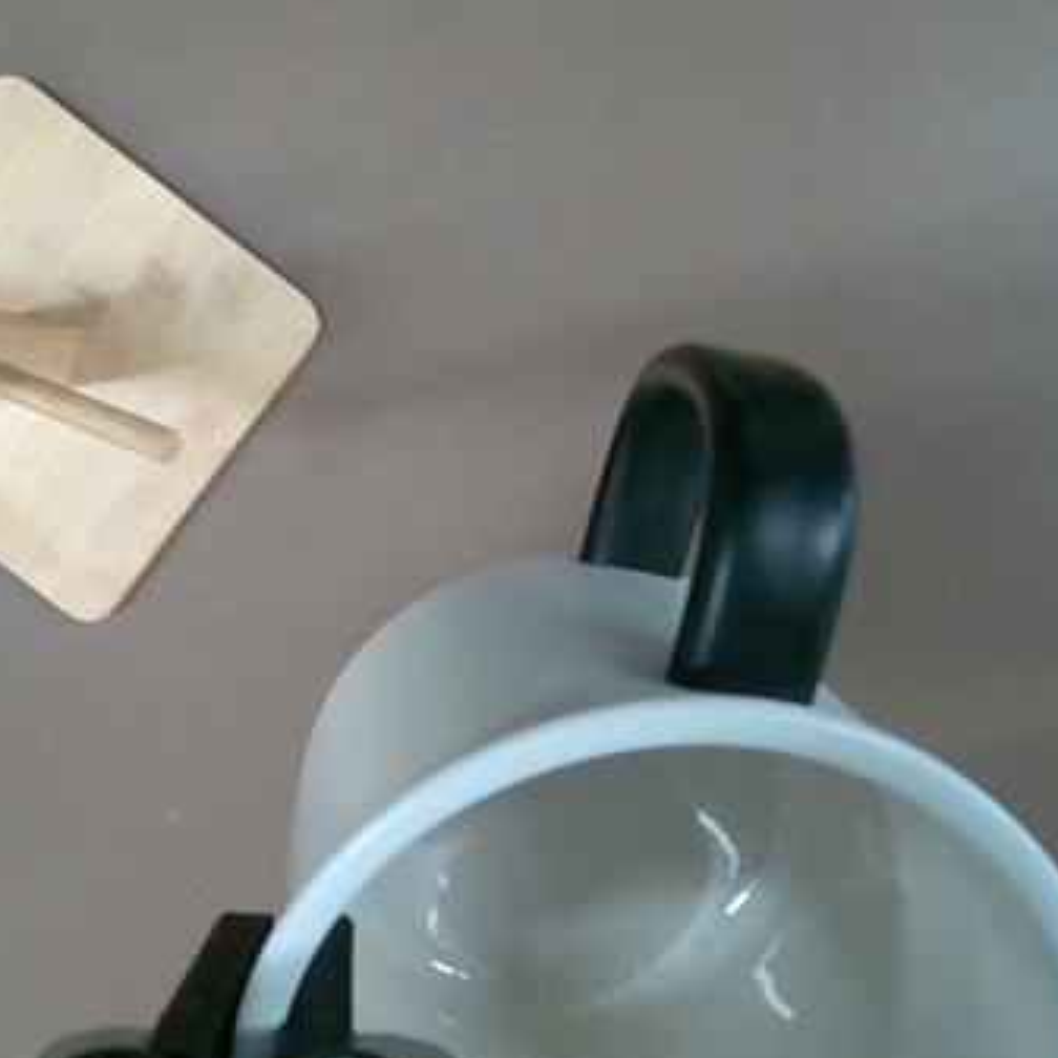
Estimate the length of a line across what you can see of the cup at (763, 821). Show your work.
Physical size ≈ 8.0 cm
Endpoints: (302, 800), (1025, 833)
Apparent size = √((1025 − 302)² + (833 − 800)²) = 724 px
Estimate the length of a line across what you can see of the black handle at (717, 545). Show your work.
Physical size ≈ 3.8 cm
Endpoints: (687, 683), (760, 357)
Apparent size = √((760 − 687)² + (683 − 357)²) = 334 px
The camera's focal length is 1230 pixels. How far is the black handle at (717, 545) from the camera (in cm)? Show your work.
Distance = focal length × physical size / apparent size = 1230 × 3.8 / 334 = 14.0 cm
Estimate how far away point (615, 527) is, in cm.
17.7
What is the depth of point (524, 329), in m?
0.480
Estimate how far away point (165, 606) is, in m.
0.509
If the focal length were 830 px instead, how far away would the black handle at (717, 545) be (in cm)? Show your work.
Distance = focal length × physical size / apparent size = 830 × 3.8 / 334 = 9.4 cm
